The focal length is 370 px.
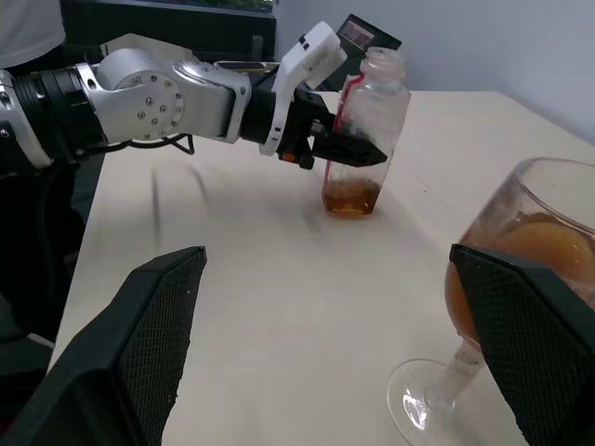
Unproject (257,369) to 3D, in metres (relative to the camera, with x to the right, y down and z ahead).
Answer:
(-0.025, 0.100, 0.251)

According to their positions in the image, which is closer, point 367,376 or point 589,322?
point 589,322

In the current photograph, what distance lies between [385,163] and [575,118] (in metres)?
0.525

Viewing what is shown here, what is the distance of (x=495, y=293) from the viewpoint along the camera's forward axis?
83 millimetres

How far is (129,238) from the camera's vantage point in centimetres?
33.8

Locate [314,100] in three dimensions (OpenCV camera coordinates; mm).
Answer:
(20, -112, 334)

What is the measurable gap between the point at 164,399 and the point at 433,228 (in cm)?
37.4

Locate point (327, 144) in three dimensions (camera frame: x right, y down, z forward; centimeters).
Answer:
(3.2, -7.3, 34.1)

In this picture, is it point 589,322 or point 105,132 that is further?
point 105,132

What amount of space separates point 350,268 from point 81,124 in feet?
0.817

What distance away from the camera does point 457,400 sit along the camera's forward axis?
248mm

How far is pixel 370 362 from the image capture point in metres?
0.264

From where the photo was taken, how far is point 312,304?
30.1cm

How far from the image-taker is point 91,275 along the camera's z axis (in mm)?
300

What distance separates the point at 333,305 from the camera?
0.991 feet

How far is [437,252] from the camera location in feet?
1.206

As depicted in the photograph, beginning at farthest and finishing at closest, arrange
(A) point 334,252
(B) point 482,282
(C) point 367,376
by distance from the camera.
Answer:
1. (A) point 334,252
2. (C) point 367,376
3. (B) point 482,282

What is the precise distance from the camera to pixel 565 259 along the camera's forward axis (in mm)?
141

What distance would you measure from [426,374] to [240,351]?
134mm

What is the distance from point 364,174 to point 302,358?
0.199 metres

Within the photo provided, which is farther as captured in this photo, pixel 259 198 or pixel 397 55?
pixel 259 198

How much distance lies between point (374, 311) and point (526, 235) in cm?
17.0

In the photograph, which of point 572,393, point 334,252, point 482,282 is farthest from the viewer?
point 334,252
